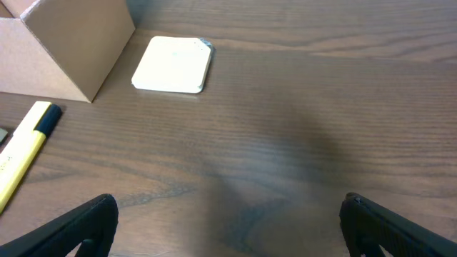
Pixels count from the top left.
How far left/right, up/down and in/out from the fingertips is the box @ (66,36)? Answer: left by 5.8 inches / up by 2.4 inches / forward by 6.0 inches
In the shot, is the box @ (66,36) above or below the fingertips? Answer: above
